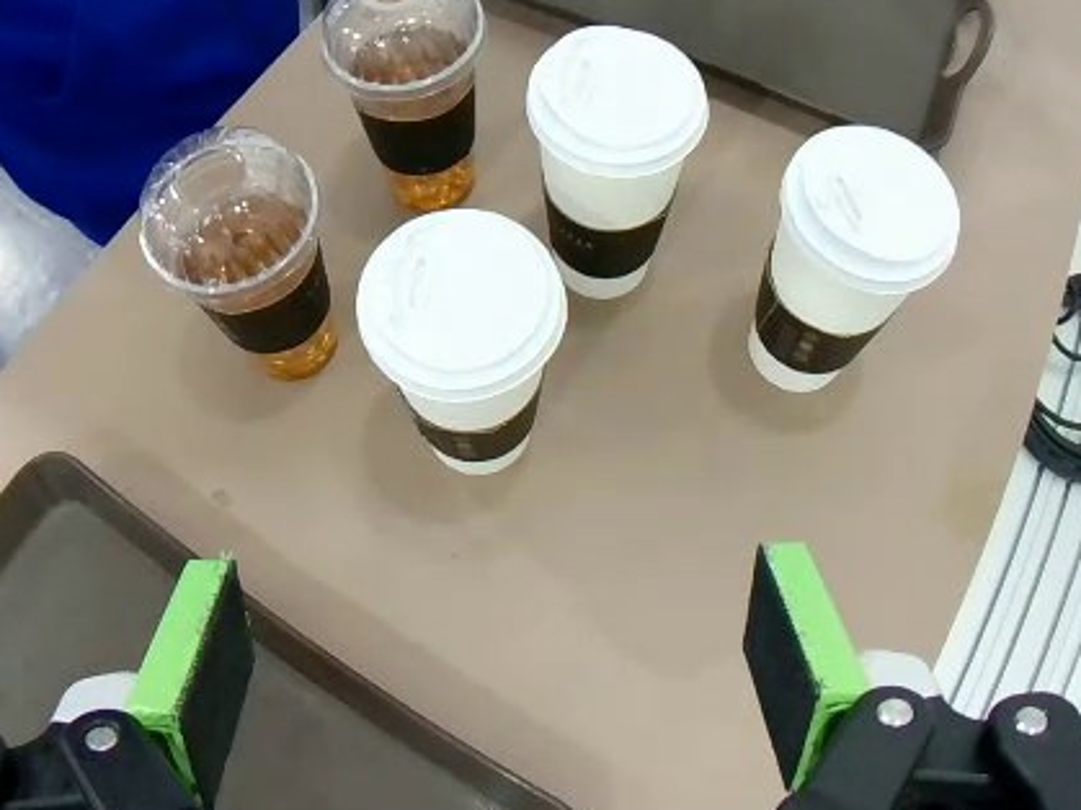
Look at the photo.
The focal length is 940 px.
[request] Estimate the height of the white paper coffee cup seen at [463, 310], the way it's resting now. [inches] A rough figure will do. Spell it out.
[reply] Seven inches
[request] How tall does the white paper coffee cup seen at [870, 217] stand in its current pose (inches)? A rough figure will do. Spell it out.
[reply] Seven inches
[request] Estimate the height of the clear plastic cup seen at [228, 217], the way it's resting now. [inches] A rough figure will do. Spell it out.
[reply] Seven inches
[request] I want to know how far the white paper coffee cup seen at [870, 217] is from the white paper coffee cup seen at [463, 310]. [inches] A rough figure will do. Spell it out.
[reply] Eight inches
